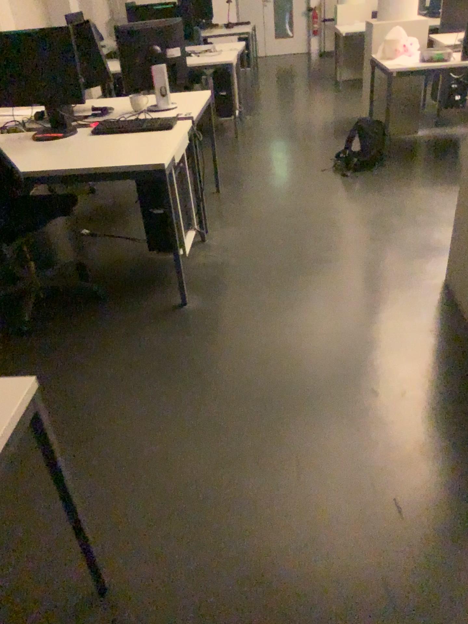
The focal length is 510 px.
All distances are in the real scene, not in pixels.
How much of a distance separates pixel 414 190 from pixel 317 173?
32.5 inches

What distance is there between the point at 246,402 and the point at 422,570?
0.83 meters

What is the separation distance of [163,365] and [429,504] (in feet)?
3.84

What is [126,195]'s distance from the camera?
13.5ft

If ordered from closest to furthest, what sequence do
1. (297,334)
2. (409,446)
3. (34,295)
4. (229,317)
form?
(409,446) < (297,334) < (229,317) < (34,295)

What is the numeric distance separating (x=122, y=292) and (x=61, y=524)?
56.4 inches

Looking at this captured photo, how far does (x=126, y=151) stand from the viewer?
2508mm

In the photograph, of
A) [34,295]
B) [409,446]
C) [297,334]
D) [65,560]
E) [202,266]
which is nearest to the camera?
[65,560]

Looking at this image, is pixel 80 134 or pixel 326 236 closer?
pixel 80 134

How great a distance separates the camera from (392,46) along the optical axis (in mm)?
4121

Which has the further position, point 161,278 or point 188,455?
point 161,278

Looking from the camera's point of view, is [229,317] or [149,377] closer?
[149,377]

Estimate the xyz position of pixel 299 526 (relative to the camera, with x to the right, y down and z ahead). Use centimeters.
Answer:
(20, 65, 151)

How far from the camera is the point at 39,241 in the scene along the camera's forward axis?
3.37 metres

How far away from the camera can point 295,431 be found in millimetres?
1835

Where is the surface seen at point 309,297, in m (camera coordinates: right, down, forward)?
(0.39, -0.04, 2.59)

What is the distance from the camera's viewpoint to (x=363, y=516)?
1.52 m

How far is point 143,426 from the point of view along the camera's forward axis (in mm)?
1911

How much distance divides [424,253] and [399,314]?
65 cm

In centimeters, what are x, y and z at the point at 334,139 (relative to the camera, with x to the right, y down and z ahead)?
(98, -162, 499)

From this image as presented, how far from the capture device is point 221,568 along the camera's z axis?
143cm

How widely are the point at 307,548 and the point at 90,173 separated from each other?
5.82 ft

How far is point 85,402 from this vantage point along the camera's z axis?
2.06 metres
